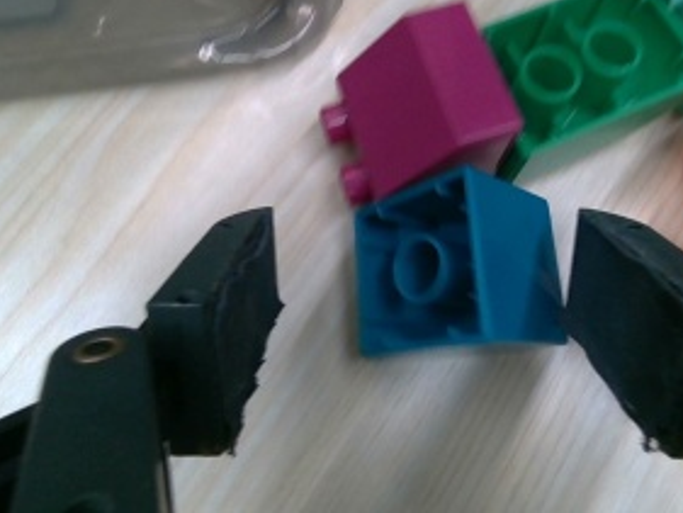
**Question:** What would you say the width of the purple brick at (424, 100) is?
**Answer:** 41 millimetres

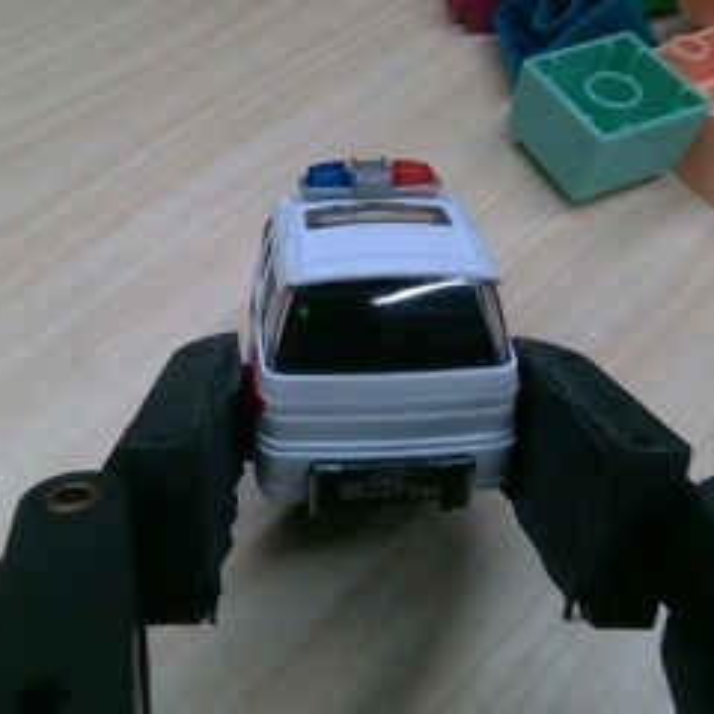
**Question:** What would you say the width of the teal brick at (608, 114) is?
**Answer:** 42 millimetres

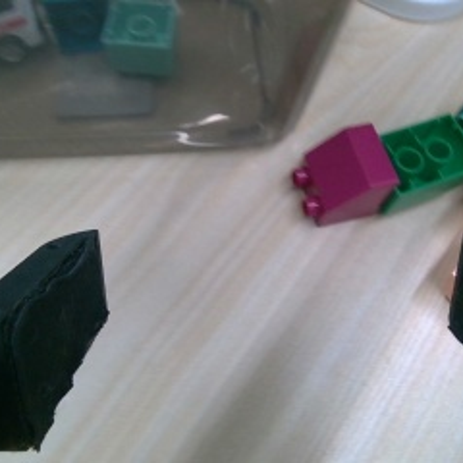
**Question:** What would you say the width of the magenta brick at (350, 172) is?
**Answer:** 42 millimetres

